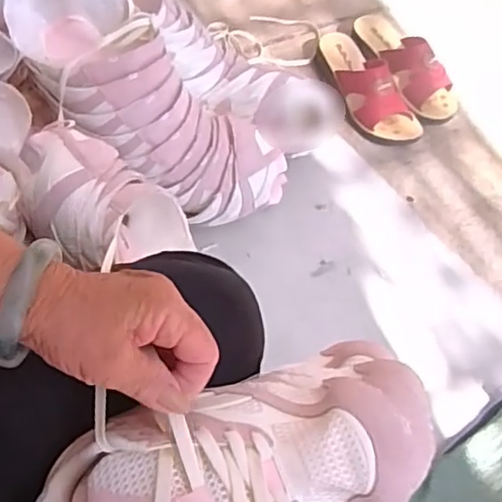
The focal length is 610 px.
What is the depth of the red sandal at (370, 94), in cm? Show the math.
Opposite edges: (331, 31), (397, 144)
True size ≈ 20.3 cm
Size in the image = √((397 - 331)² + (144 - 31)²) = 131 px
Depth = focal length × true size / size in the image = 610 × 20.3 / 131 = 94.5 cm
